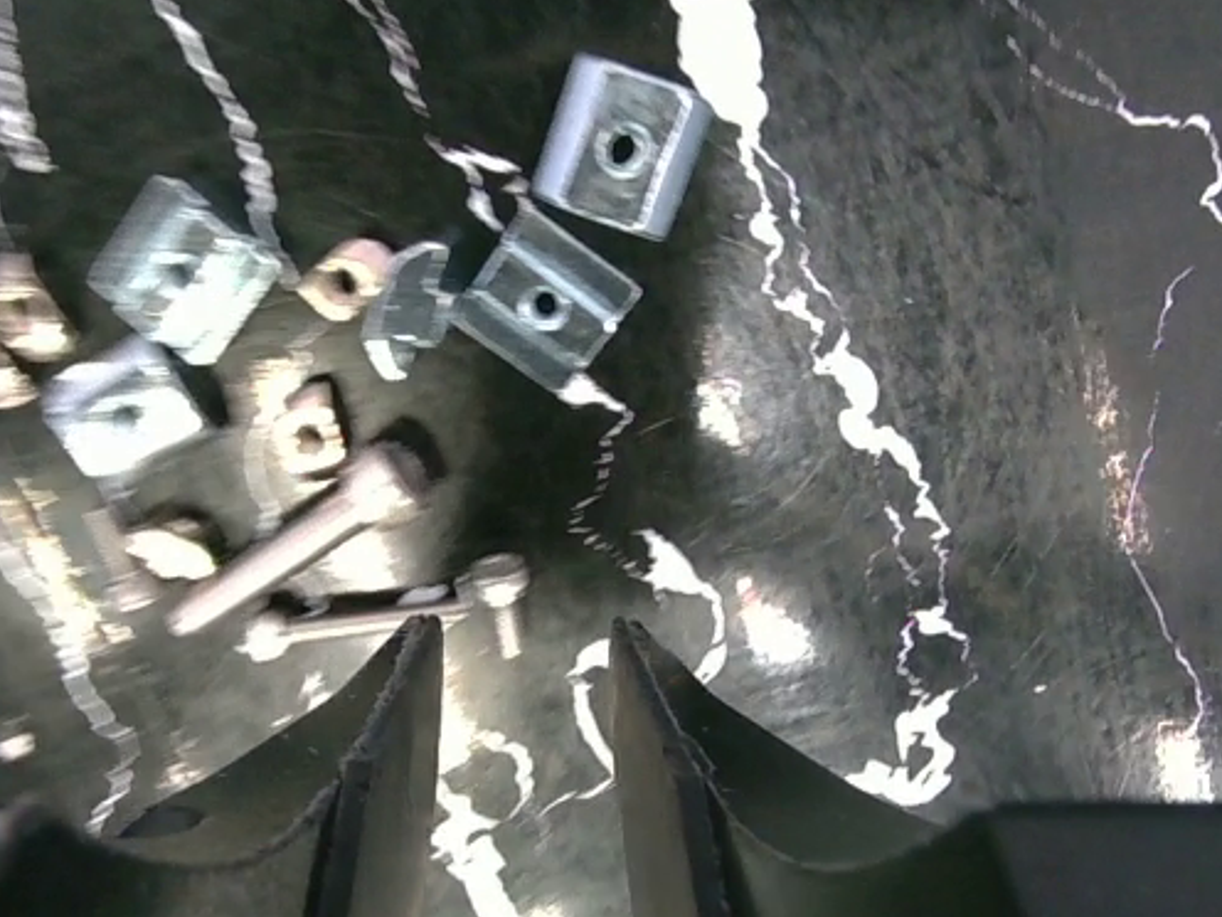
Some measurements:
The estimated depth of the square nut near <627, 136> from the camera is 129 millimeters.
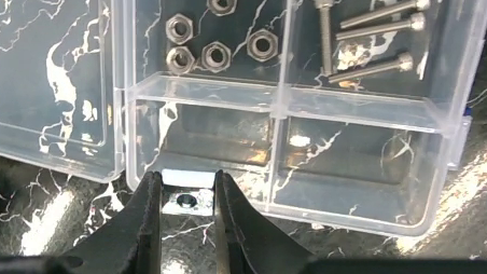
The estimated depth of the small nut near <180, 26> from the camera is 204 millimeters.
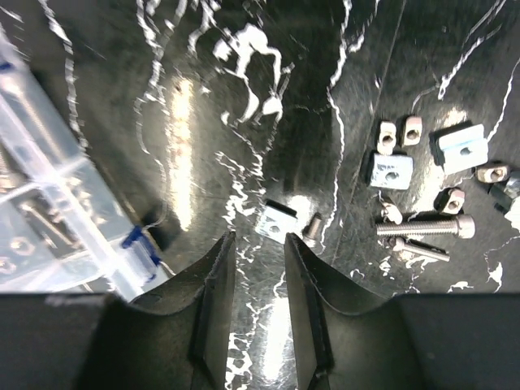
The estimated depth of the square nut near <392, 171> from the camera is 155 millimeters.
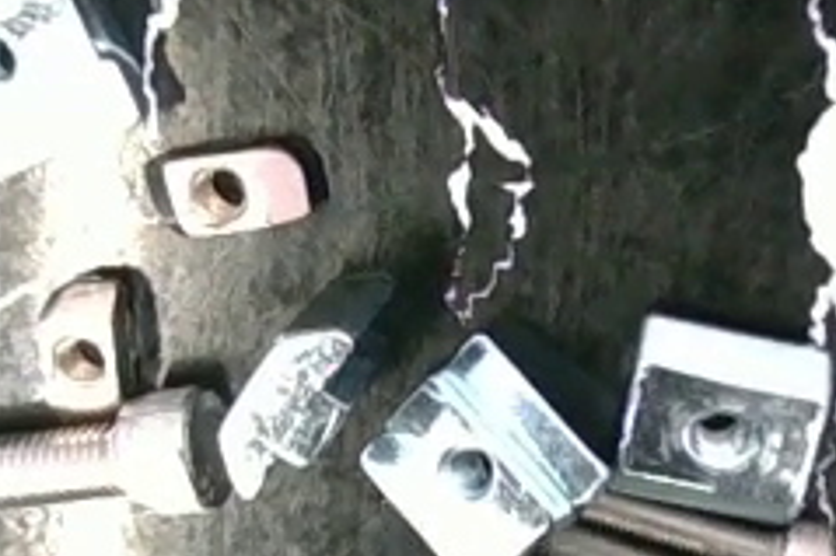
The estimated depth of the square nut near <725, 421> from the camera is 137 millimeters.
